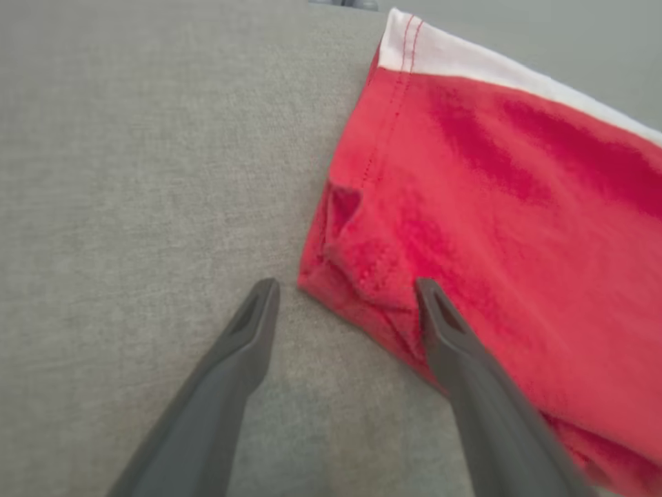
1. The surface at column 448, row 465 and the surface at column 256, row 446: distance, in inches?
Approximately 2.3 inches.
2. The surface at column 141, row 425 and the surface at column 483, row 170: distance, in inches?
Approximately 6.3 inches.
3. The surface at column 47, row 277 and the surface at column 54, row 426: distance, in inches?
Approximately 1.6 inches.
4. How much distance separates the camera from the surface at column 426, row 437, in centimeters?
The depth is 9.9 centimeters.
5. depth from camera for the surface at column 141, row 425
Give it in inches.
About 3.3 inches.
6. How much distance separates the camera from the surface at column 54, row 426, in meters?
0.080 meters or so.
